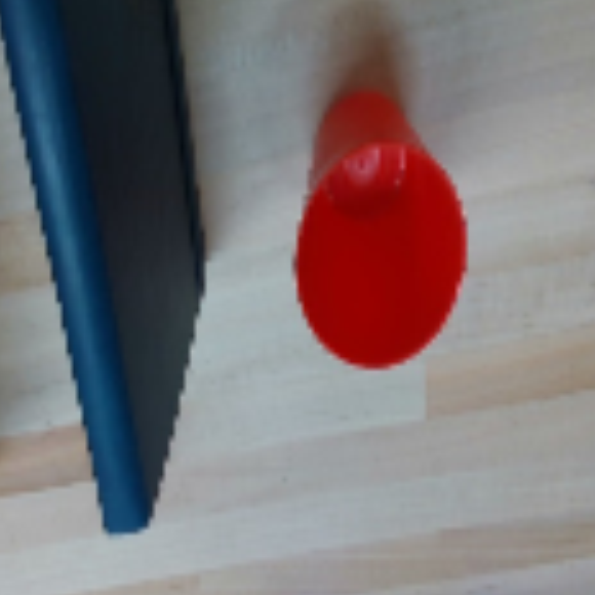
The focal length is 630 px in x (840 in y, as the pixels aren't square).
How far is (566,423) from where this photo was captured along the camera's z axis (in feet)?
1.37

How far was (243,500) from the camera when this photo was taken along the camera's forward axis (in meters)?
0.44

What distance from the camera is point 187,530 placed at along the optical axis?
44.6cm

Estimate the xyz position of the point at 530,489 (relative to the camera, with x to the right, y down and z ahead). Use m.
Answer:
(0.159, 0.098, 0.436)

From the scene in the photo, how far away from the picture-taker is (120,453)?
235mm

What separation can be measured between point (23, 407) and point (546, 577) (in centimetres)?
37.3

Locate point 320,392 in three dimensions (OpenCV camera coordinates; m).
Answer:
(0.015, 0.046, 0.407)

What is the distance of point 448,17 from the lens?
0.33 metres

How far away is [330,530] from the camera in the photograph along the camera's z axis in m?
0.45

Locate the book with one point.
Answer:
(115, 233)

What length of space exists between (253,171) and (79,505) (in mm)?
219

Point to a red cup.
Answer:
(377, 243)

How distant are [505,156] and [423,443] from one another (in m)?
0.15

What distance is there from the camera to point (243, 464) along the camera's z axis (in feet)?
1.40

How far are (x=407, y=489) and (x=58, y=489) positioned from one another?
238mm

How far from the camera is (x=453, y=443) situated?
0.42m
